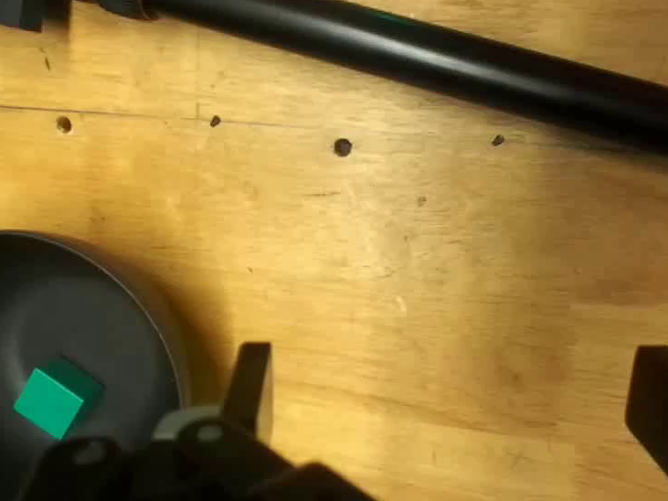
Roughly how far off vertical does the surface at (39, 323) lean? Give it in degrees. 83
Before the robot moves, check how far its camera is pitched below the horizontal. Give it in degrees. 74
